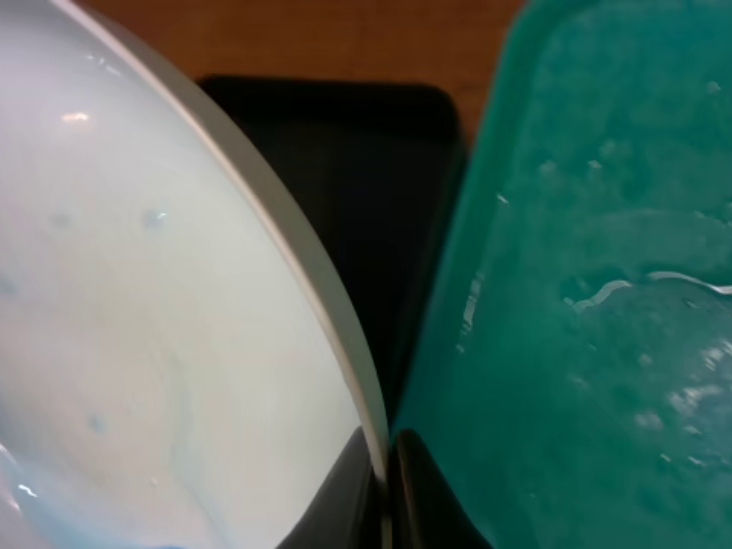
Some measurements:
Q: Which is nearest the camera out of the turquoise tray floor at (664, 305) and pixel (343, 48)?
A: turquoise tray floor at (664, 305)
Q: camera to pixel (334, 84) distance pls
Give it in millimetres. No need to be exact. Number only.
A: 271
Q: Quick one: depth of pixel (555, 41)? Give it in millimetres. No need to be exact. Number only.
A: 249
